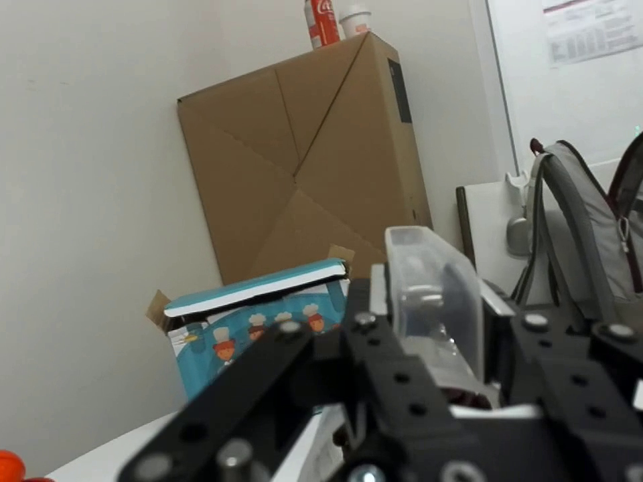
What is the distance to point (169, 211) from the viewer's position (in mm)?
1183

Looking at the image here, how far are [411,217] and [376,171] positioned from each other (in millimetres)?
140

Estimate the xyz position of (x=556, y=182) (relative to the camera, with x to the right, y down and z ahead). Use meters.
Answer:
(0.483, -0.121, 1.008)

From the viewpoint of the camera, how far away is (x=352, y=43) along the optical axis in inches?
44.61

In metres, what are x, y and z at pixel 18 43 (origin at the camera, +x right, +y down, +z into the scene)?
(-0.518, -0.339, 0.848)

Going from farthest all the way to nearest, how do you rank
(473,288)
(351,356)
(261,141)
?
(261,141) > (473,288) > (351,356)

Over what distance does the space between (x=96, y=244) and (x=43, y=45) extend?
1.219 ft

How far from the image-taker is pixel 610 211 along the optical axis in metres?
0.96

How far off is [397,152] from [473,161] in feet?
1.09

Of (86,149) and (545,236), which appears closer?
(86,149)

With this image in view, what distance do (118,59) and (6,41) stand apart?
11.17 inches

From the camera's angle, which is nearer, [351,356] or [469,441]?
[469,441]

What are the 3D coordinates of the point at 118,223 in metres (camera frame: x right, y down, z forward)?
(-0.414, -0.035, 1.008)

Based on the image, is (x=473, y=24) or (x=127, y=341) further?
(x=473, y=24)

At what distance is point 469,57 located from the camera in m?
1.35

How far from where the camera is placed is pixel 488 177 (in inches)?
54.61

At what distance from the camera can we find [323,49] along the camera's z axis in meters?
1.16

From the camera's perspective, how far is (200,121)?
1286 mm

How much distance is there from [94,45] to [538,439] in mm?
1150

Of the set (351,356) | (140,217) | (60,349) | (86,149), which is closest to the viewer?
(351,356)

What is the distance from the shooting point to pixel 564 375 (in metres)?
0.10

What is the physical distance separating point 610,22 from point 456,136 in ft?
2.42

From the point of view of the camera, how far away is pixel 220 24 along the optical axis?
4.768 ft
